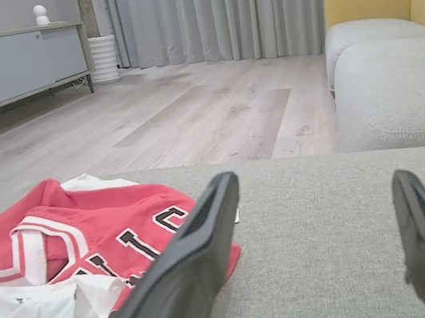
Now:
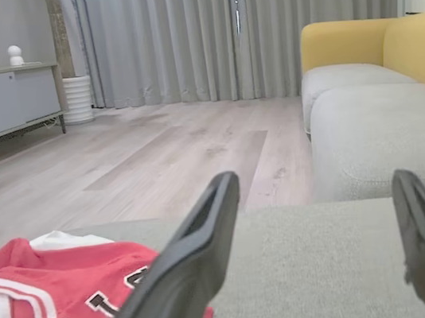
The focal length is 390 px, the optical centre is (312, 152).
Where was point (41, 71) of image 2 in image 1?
[67, 31]
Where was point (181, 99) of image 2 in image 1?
[204, 58]
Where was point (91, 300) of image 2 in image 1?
[122, 237]
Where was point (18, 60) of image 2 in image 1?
[44, 20]
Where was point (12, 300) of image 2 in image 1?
[45, 236]
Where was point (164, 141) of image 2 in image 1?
[188, 99]
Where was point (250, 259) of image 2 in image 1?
[276, 202]
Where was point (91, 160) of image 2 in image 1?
[119, 118]
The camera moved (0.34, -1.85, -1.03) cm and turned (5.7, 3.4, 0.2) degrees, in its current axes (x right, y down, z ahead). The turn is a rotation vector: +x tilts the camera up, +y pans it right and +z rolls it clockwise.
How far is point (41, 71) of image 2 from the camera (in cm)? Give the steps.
Match in image 1: (67, 31)
Lens distortion: too large to triangulate
Depth ≈ 250.7 cm
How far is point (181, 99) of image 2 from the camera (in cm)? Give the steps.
Match in image 1: (204, 58)
Lens distortion: small
Without the rotation = (204, 58) rotated by (-5.7, -3.4, -0.2) degrees = (181, 97)
Shift in y = 97 - 99 = -2 px, too small to triangulate
Depth ≈ 380.2 cm
